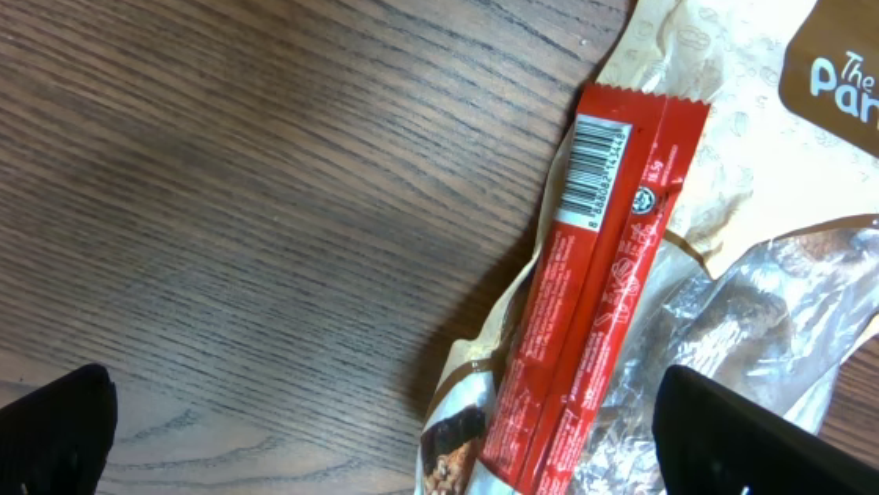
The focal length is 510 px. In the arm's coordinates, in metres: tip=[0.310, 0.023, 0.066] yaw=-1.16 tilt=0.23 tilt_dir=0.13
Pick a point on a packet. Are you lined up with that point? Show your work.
Packet: pixel (747, 38)
Going straight down, the gripper lands at: (361, 262)
Error right in the picture ≈ 0.106 m
Error up in the picture ≈ 0.071 m
Picture right, in the arm's axes = (cos(yaw), sin(yaw)) = (cos(-1.16), sin(-1.16)) = (0.399, -0.917)
Picture up, in the arm's axes = (-sin(yaw), cos(yaw)) = (0.917, 0.399)
Move = error right * picture right + error up * picture up = 0.106 * (0.399, -0.917) + 0.071 * (0.917, 0.399) = (0.107, -0.069) m
New position = tip + move = (0.310, 0.023) + (0.107, -0.069) = (0.417, -0.046) m
Distance to move = sqrt(0.107^2 + (-0.069)^2) = 0.127 m
Lined up (within 0.02 m)? 0.127 >= 0.02, so no
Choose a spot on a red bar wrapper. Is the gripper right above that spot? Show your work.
Red bar wrapper: pixel (619, 115)
Going straight down, the gripper lands at: (361, 262)
Error right in the picture ≈ 0.074 m
Error up in the picture ≈ 0.048 m
Picture right, in the arm's axes = (cos(yaw), sin(yaw)) = (cos(-1.16), sin(-1.16)) = (0.399, -0.917)
Picture up, in the arm's axes = (-sin(yaw), cos(yaw)) = (0.917, 0.399)
Move = error right * picture right + error up * picture up = 0.074 * (0.399, -0.917) + 0.048 * (0.917, 0.399) = (0.074, -0.049) m
New position = tip + move = (0.310, 0.023) + (0.074, -0.049) = (0.384, -0.026) m
Distance to move = sqrt(0.074^2 + (-0.049)^2) = 0.089 m
Lined up (within 0.02 m)? 0.089 >= 0.02, so no
